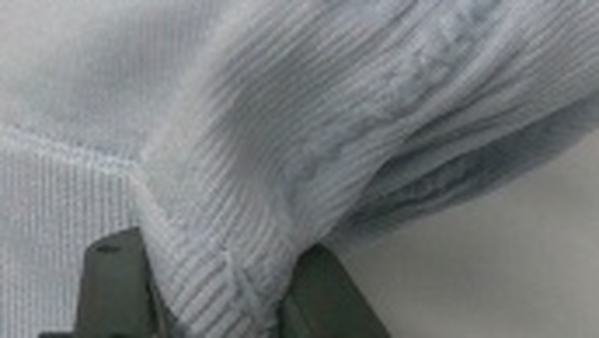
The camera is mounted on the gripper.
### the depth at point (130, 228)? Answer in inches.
3.8

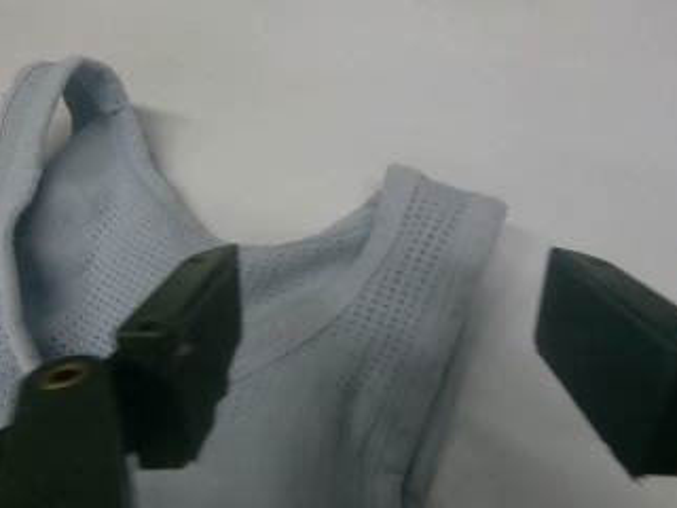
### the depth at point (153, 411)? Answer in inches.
2.7

